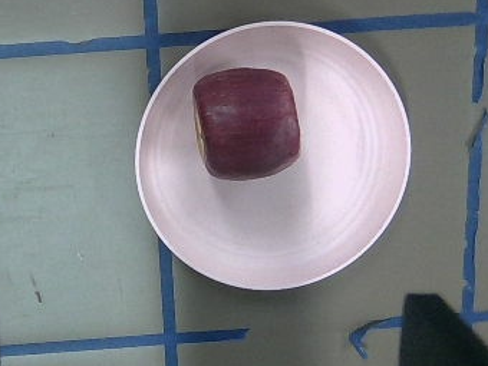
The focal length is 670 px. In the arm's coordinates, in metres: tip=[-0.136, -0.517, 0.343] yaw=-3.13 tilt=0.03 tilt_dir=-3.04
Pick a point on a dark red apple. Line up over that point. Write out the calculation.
Dark red apple: at (247, 129)
Spot straight below the gripper: (161, 112)
Offset right in the picture ≈ 0.053 m
Offset up in the picture ≈ -0.003 m
Picture right, in the arm's axes = (cos(yaw), sin(yaw)) = (cos(-3.13), sin(-3.13)) = (-1.000, -0.012)
Picture up, in the arm's axes = (-sin(yaw), cos(yaw)) = (0.012, -1.000)
Move = offset right * picture right + offset up * picture up = 0.053 * (-1.000, -0.012) + (-0.003) * (0.012, -1.000) = (-0.053, 0.002) m
Goal = tip + move = (-0.136, -0.517) + (-0.053, 0.002) = (-0.189, -0.515) m
Length of the move = sqrt((-0.053)^2 + 0.002^2) = 0.053 m
Lined up before the move (within 0.02 m)? 0.053 >= 0.02, so no
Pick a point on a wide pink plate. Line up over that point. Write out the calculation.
Wide pink plate: at (286, 230)
Spot straight below the gripper: (161, 112)
Offset right in the picture ≈ 0.095 m
Offset up in the picture ≈ -0.095 m
Picture right, in the arm's axes = (cos(yaw), sin(yaw)) = (cos(-3.13), sin(-3.13)) = (-1.000, -0.012)
Picture up, in the arm's axes = (-sin(yaw), cos(yaw)) = (0.012, -1.000)
Move = offset right * picture right + offset up * picture up = 0.095 * (-1.000, -0.012) + (-0.095) * (0.012, -1.000) = (-0.096, 0.094) m
Goal = tip + move = (-0.136, -0.517) + (-0.096, 0.094) = (-0.232, -0.423) m
Length of the move = sqrt((-0.096)^2 + 0.094^2) = 0.134 m
Lined up before the move (within 0.02 m)? 0.134 >= 0.02, so no
